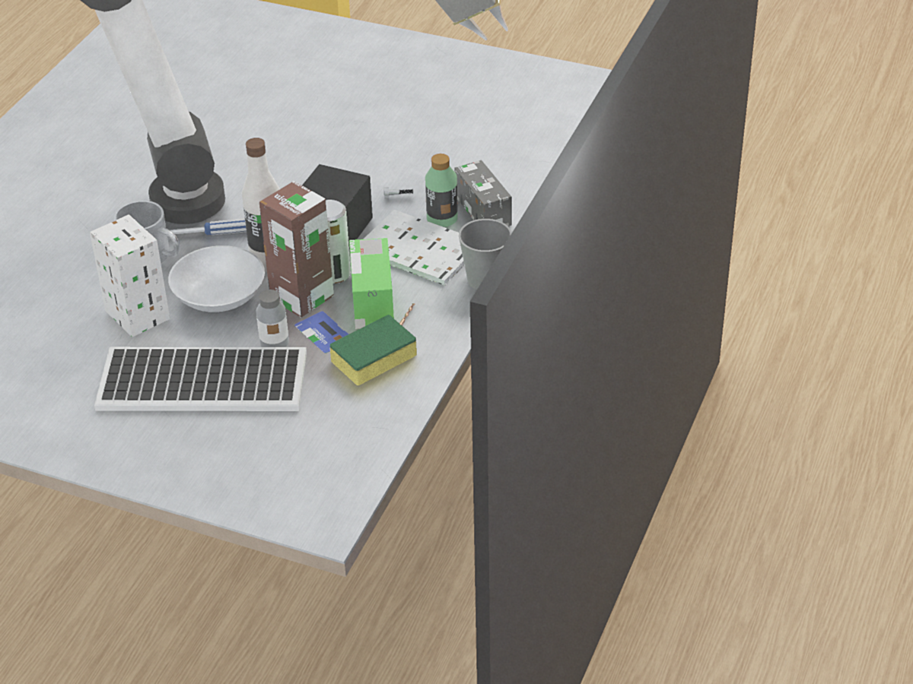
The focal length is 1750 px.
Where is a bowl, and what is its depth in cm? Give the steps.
Position in the image: (217, 278)
Edges: (168, 278), (263, 278)
Apparent size = 263 - 168 = 95 px
Physical size ~ 14.9 cm
Distance = focal length * physical size / apparent size = 1750 * 14.9 / 95 = 274.5 cm
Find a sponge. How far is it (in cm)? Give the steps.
Position in the image: (373, 349)
Edges: (337, 367), (408, 332)
Apparent size = sqrt((408 - 337)**2 + (367 - 332)**2) = 79 px
Physical size ~ 12.0 cm
Distance = focal length * physical size / apparent size = 1750 * 12.0 / 79 = 265.8 cm
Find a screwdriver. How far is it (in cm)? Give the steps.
Position in the image: (217, 227)
Edges: (173, 232), (245, 225)
Apparent size = sqrt((245 - 173)**2 + (232 - 225)**2) = 72 px
Physical size ~ 11.9 cm
Distance = focal length * physical size / apparent size = 1750 * 11.9 / 72 = 289.2 cm
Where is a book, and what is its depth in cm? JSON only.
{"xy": [421, 247], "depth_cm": 284.5}
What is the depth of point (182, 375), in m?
2.618
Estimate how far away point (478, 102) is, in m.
3.181
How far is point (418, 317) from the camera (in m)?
2.731
